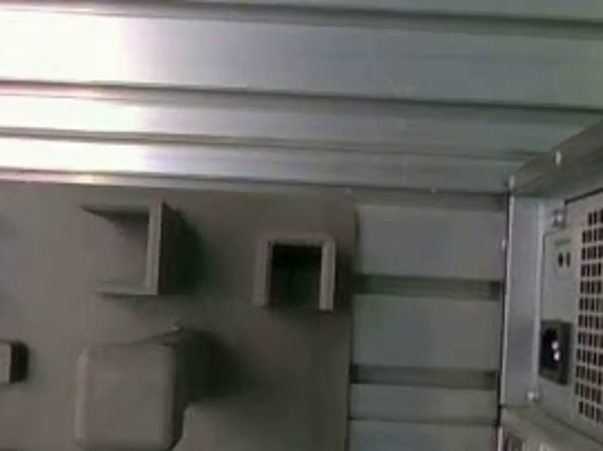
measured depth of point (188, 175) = 15.6 inches
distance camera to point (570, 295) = 13.2 inches
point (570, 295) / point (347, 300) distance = 3.8 inches
